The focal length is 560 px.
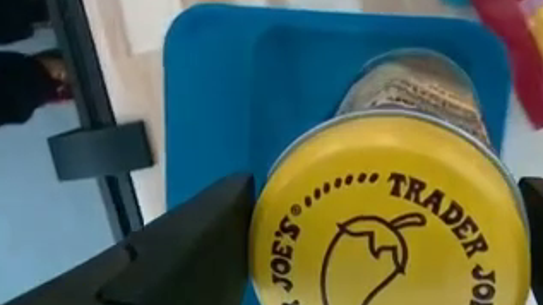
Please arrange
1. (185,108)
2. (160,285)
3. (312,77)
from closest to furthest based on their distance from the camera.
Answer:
1. (160,285)
2. (185,108)
3. (312,77)

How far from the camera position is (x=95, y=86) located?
303 millimetres

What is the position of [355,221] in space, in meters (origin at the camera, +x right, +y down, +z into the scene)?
(0.014, 0.011, 0.089)

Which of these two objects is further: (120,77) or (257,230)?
(120,77)

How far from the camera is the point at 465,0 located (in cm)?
23.2

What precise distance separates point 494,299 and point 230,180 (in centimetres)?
4.9

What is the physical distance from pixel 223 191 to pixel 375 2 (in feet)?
0.57

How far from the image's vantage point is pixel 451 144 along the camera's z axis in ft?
0.28

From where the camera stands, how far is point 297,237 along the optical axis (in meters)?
0.09

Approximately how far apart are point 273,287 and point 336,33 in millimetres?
178

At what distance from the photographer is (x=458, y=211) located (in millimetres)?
84

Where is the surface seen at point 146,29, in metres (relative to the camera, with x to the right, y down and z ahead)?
(-0.063, -0.062, 0.286)

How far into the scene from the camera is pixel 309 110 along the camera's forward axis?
0.27m

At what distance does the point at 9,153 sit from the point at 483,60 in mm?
1220

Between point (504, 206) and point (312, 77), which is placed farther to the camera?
point (312, 77)

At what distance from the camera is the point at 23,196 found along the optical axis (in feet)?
4.15

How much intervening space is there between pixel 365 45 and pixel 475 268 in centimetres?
17.7

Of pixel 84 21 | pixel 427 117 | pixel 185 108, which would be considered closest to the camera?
pixel 427 117

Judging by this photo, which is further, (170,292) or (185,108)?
(185,108)

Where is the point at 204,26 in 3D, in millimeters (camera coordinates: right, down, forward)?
(-25, -49, 217)

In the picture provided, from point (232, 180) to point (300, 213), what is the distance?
0.02 m

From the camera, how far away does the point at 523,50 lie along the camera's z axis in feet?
0.67

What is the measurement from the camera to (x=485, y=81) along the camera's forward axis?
0.667 ft
